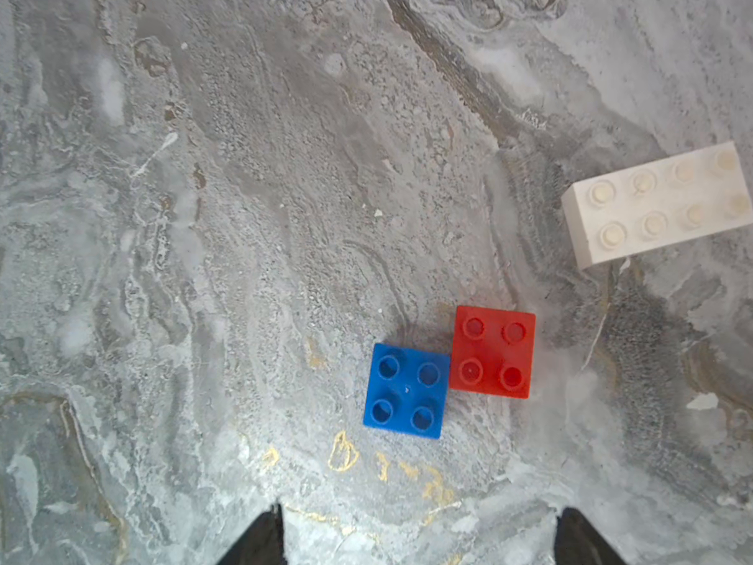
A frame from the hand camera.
**Question:** Which sideways direction should the gripper take to stay clear of the red square at pixel <492, 350>?
**Answer:** Left

**Question:** With a forward move of 50 mm, do the fingertips end up short of where they'd be level with the blue square at pixel <406, 391>? Yes or no?
**Answer:** Yes

**Question:** Hey, how would you shift the blue square at pixel <406, 391> so it ends up where the red square at pixel <492, 350> is? Use the camera's left/right, up/down and forward/back. (in mm)
**Answer:** Right: 35 mm / up: 15 mm / back: 1 mm

